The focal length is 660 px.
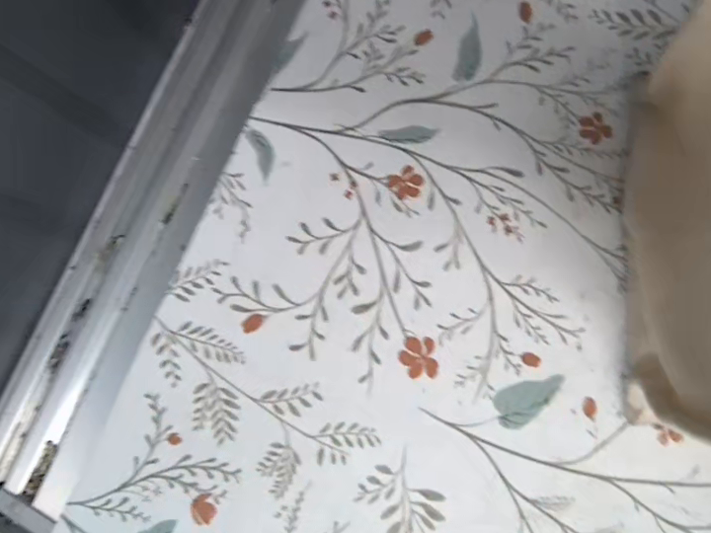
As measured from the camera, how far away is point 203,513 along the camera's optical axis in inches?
12.42

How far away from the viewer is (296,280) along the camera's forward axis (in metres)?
0.320

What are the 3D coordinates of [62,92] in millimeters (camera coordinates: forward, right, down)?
(339, -142, -81)

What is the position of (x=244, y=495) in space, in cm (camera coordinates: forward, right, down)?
(31.2, -4.9, 9.7)

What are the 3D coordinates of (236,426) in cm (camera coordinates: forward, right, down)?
(31.7, -5.3, 6.9)

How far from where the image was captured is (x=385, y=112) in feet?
1.051

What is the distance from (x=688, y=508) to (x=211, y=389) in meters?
0.216

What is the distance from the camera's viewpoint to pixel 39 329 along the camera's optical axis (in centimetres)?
37.6

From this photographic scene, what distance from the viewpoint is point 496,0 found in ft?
1.032

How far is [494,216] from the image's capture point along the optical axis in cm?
30.2

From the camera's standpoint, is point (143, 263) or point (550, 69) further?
point (143, 263)

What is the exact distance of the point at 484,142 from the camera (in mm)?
307

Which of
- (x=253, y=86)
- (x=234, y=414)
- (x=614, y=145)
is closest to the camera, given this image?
(x=614, y=145)

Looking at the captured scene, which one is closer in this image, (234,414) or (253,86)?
(234,414)

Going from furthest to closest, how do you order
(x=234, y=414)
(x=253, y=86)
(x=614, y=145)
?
1. (x=253, y=86)
2. (x=234, y=414)
3. (x=614, y=145)

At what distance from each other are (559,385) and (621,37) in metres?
0.155

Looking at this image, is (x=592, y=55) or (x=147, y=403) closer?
(x=592, y=55)

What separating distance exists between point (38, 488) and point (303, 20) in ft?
0.842

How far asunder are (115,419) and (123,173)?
0.131m

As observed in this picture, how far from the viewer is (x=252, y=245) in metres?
0.327

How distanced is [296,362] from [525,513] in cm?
11.9

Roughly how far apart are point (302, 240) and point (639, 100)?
0.553 feet

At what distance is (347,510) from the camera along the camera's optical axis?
30.1 cm
